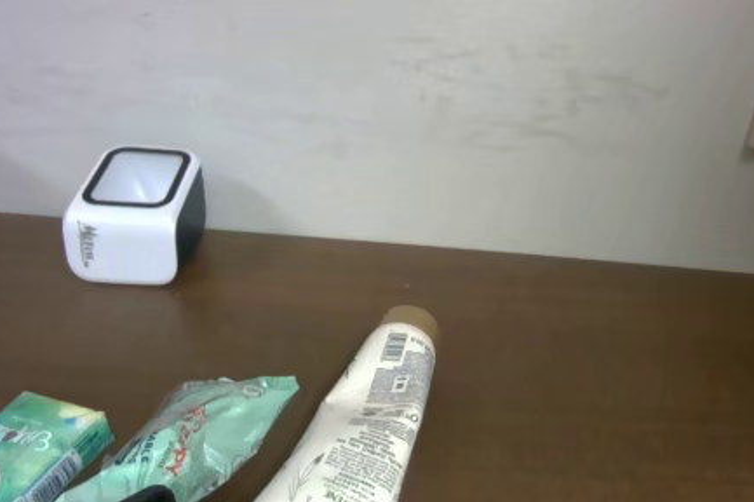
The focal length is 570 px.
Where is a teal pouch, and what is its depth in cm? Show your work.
Position in the image: (199, 438)
Endpoints: (142, 429), (203, 496)
Span in pixels = sqrt((203 - 142)^2 + (496 - 429)^2) = 91 px
True span: about 4.5 cm
Distance from the camera = focal length * true span / span in pixels = 570 * 4.5 / 91 = 28.2 cm
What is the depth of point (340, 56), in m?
0.55
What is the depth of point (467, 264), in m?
0.61
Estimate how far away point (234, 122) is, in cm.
57.2
